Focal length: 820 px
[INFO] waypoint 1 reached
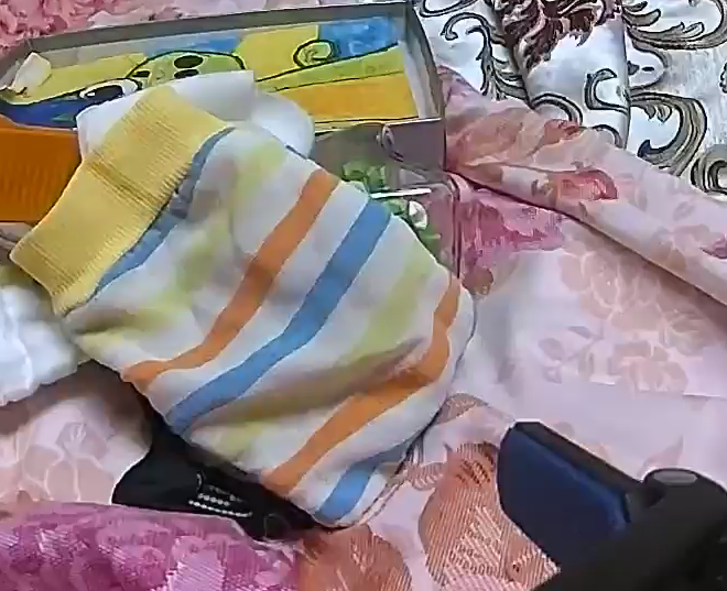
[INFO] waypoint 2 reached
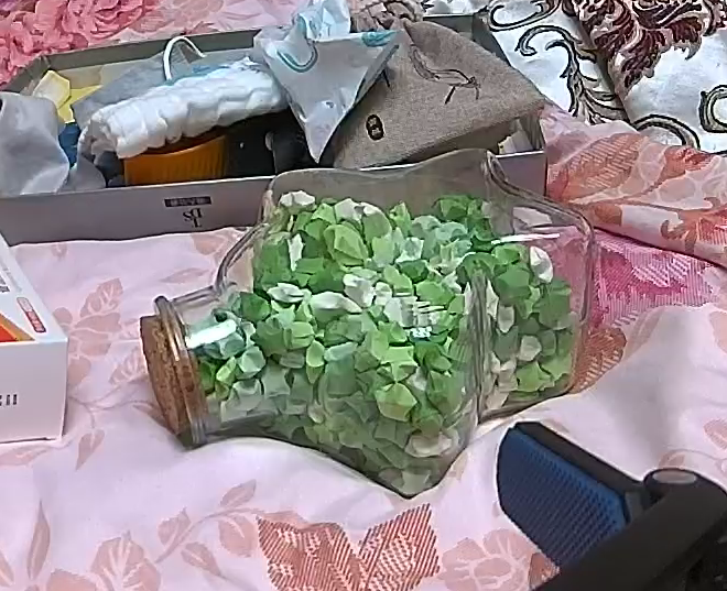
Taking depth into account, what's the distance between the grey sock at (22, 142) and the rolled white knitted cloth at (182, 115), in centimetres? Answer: Approximately 9.9 centimeters.
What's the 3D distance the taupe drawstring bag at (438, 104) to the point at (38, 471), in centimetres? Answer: Approximately 25.1 centimeters.
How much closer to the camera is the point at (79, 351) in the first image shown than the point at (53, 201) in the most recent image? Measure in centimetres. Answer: 8.3 centimeters.
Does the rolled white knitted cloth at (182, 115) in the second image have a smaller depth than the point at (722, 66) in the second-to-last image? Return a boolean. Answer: True
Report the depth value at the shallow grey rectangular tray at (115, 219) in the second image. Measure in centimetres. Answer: Approximately 40.3 centimeters.
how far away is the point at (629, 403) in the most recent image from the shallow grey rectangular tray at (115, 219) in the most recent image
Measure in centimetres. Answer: Approximately 26.5 centimeters.
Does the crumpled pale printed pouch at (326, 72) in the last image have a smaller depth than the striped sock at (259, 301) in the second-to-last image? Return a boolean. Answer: False
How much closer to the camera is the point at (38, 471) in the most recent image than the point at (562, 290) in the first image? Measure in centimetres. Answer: 9.9 centimeters.
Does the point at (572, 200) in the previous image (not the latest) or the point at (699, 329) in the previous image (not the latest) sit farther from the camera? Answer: The point at (572, 200) in the previous image (not the latest).
